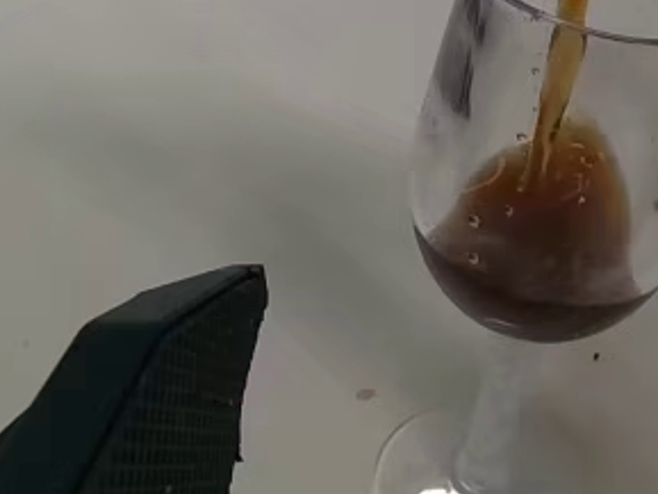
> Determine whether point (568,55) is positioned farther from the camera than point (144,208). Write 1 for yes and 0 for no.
0
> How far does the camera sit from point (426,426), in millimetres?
307
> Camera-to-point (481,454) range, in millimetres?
279
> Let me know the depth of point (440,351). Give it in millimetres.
335
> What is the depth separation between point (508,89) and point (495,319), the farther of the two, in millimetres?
30
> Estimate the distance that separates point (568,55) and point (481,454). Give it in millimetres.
153
